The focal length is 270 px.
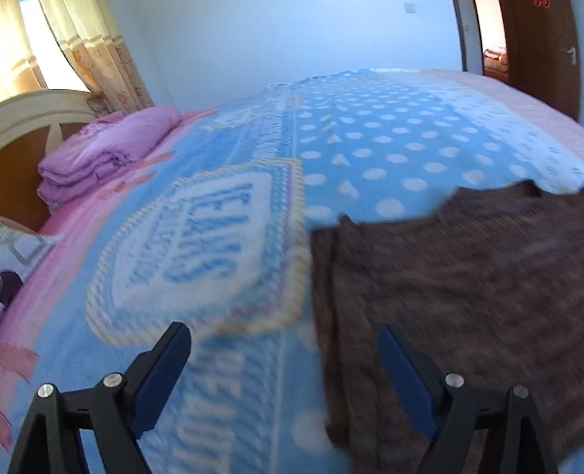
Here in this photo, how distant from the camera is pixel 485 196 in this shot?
0.763 ft

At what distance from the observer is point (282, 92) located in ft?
2.922

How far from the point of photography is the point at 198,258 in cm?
26.9

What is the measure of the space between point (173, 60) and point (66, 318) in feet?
6.848

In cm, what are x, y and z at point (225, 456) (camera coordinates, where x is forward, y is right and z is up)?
(11.7, -4.0, -13.5)

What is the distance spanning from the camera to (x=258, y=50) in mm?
1572

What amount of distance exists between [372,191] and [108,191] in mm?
601

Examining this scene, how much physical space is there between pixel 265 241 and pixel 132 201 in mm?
337

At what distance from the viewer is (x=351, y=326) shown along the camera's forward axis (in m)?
0.170

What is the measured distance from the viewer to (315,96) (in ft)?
2.284

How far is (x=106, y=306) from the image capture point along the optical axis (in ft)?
0.785

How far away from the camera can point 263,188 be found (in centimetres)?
34.3

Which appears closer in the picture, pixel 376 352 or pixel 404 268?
pixel 376 352

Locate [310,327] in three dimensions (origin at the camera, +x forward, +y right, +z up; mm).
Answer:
(180, 14, -64)

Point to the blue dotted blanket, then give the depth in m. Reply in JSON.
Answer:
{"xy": [376, 133], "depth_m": 0.417}

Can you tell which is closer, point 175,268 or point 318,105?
point 175,268

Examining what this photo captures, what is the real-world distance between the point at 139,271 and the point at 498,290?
1.201ft

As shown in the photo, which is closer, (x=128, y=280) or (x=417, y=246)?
(x=417, y=246)
